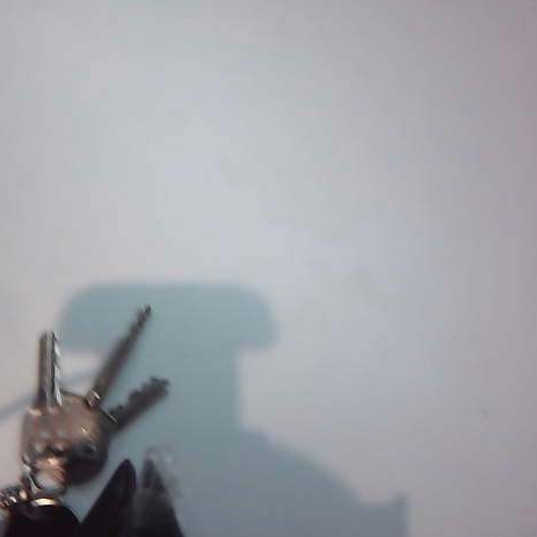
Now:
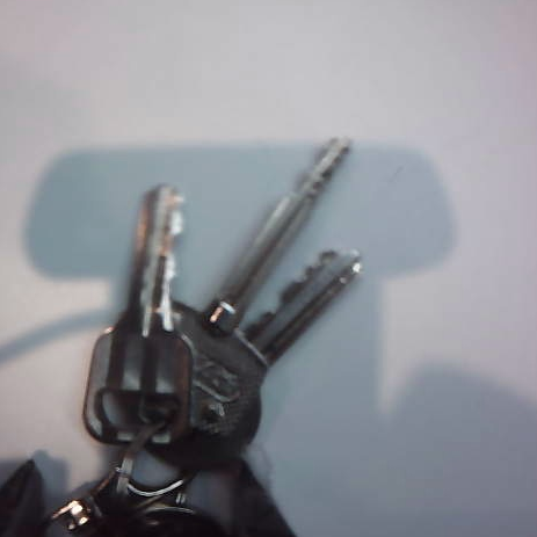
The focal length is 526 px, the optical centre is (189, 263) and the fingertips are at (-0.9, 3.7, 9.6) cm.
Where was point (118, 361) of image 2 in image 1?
[37, 425]
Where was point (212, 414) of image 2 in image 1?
[90, 449]
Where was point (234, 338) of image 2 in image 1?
[101, 410]
